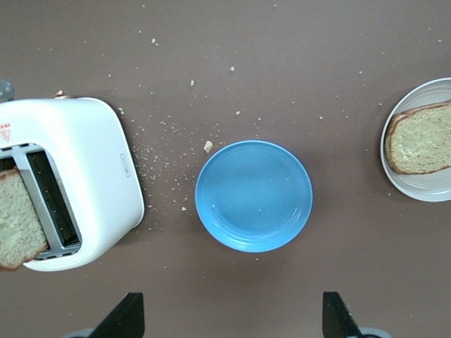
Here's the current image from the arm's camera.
Question: Seen through the front of a slide of this image, which side holds the toaster, right or left? Answer in JSON.
Answer: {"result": "left"}

Question: The toaster never gets reached by a sideways scan starting at the image centre if the scan goes which way, left or right? Answer in JSON.
Answer: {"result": "right"}

